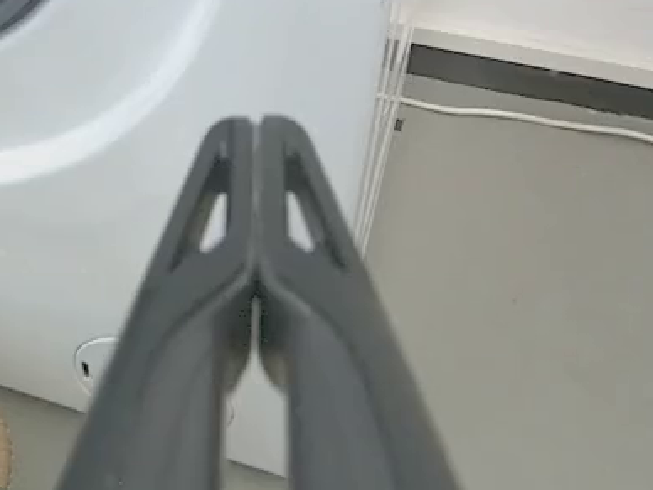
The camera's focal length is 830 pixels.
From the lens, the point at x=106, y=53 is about 394mm away.
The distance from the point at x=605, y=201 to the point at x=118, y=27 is 622mm.
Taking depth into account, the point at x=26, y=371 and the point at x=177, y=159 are 277mm apart.
